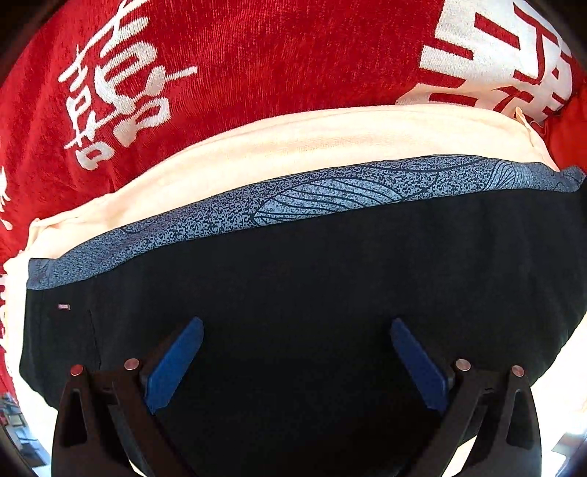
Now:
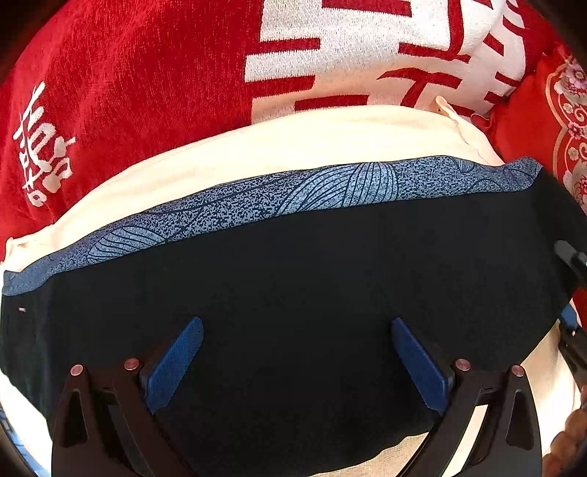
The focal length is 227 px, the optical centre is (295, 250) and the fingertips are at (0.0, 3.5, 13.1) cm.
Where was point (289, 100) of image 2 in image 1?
[432, 91]
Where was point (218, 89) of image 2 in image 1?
[395, 64]
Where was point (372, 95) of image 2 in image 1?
[479, 100]
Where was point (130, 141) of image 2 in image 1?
[271, 90]
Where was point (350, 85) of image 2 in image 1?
[475, 91]
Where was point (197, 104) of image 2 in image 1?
[368, 71]
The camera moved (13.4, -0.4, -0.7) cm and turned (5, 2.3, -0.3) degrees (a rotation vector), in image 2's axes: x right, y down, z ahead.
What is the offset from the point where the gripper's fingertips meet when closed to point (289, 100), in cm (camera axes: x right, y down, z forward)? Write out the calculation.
In image 1: (432, 91)
Lens distortion: too large to triangulate
Depth by eye ~ 17.1 cm
Right of the camera ~ -0.5 cm
Down from the camera ~ -13.4 cm
Offset = (right, down, depth) - fingertips = (-0.5, -13.4, 17.1) - (0.0, 3.5, 13.1) = (-0.5, -16.9, 4.0) cm
Between the fingers? no
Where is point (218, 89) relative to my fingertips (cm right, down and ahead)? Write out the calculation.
In image 1: (395, 64)
Lens distortion: too large to triangulate
Depth by eye ~ 14.1 cm
Right of the camera ~ -6.2 cm
Down from the camera ~ -13.0 cm
Offset = (right, down, depth) - fingertips = (-6.2, -13.0, 14.1) - (0.0, 3.5, 13.1) = (-6.2, -16.5, 1.0) cm
Between the fingers? no
